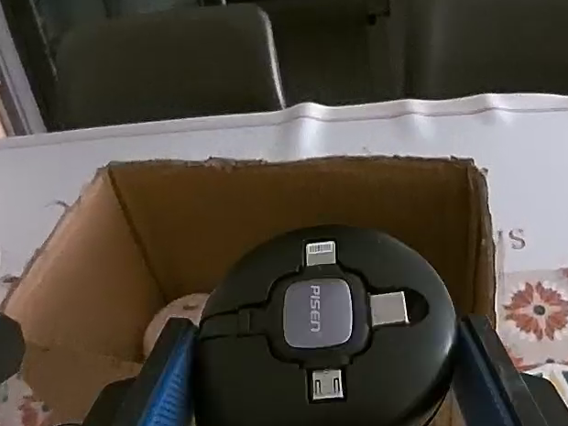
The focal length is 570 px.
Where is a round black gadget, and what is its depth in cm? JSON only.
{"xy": [323, 347], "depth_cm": 9.9}
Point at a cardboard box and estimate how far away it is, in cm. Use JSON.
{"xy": [156, 232], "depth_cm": 36.8}
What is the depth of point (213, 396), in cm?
9.9
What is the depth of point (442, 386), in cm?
9.9
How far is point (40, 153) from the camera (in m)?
0.717
